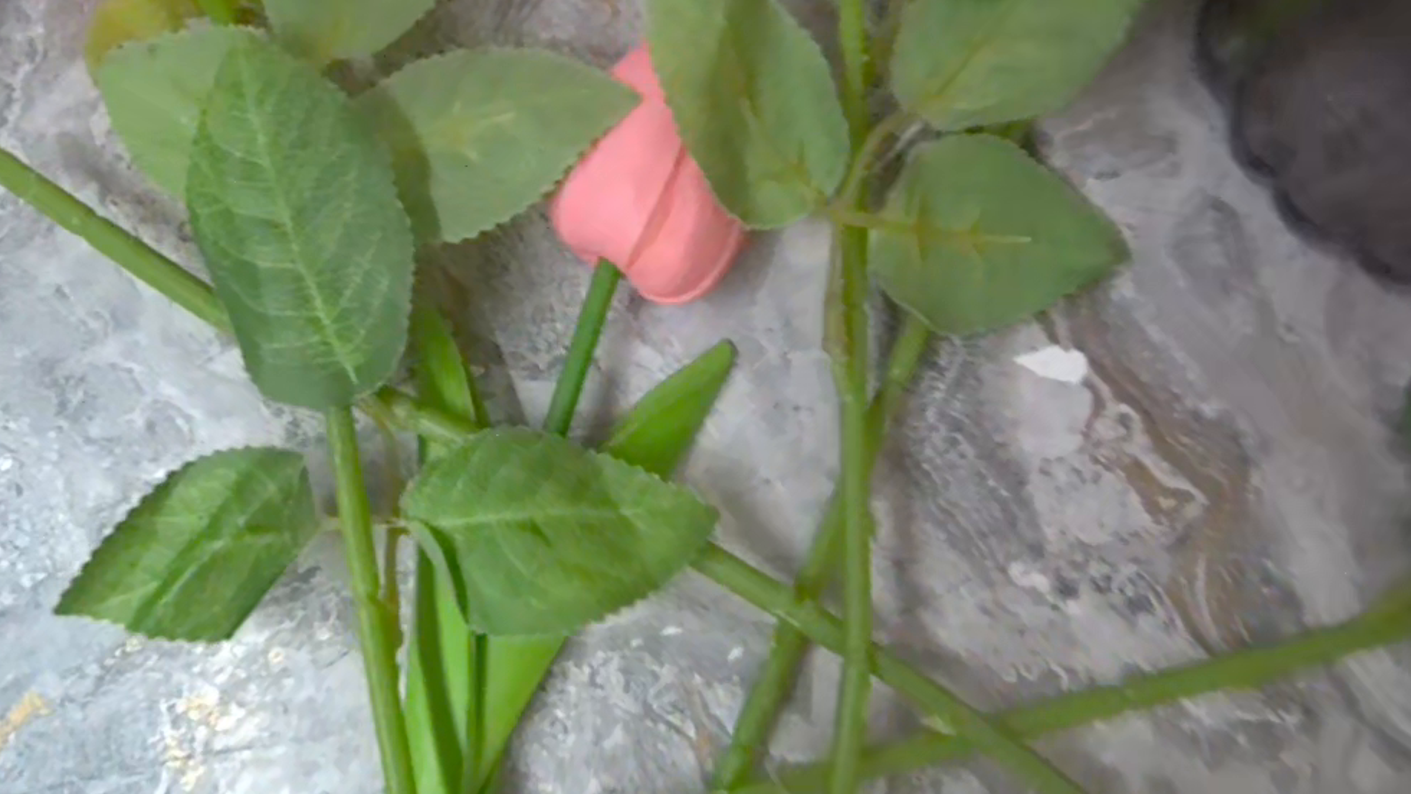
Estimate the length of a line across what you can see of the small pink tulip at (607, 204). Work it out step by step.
Actual size ≈ 2.7 cm
Edge pixels: (556, 232), (692, 160)
Size in pixels = sqrt((692 - 556)^2 + (232 - 160)^2) = 154 px
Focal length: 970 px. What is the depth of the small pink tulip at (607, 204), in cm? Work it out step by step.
Distance from the camera = focal length * actual size / size in pixels = 970 * 2.7 / 154 = 17.0 cm
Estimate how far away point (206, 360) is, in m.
0.197
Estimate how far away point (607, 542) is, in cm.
15.9
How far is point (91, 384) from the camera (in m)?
0.198
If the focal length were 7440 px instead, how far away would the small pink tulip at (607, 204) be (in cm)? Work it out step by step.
Distance from the camera = focal length * actual size / size in pixels = 7440 * 2.7 / 154 = 130.4 cm
